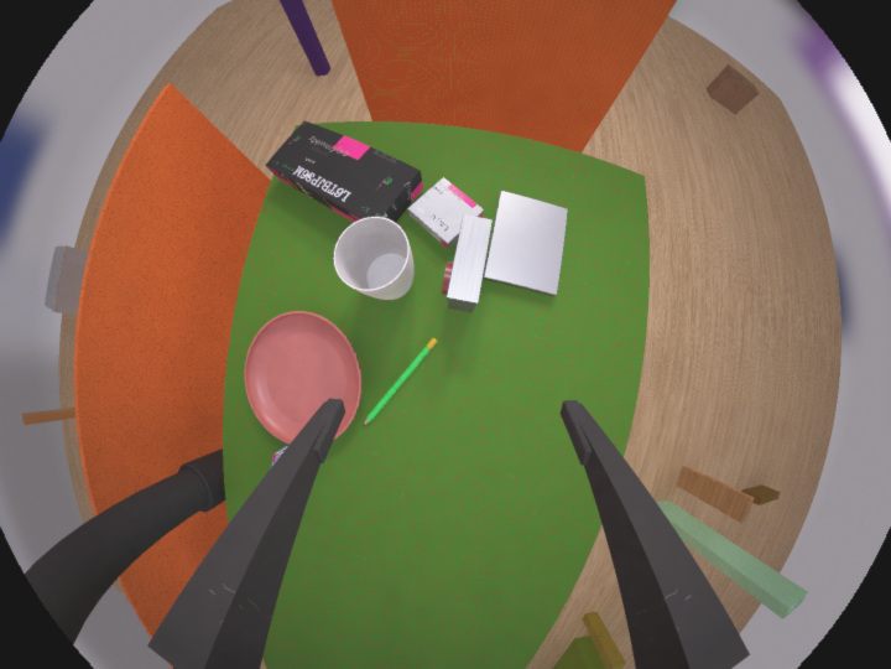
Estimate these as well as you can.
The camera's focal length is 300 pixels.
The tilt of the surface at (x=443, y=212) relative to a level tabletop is 0 deg.
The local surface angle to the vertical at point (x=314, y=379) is 90 deg.
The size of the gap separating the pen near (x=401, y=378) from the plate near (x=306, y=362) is 1.6 centimetres.
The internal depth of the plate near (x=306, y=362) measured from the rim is 1.9 centimetres.
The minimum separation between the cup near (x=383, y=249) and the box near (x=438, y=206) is 4.2 centimetres.
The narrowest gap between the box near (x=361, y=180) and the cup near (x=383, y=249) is 1.7 centimetres.
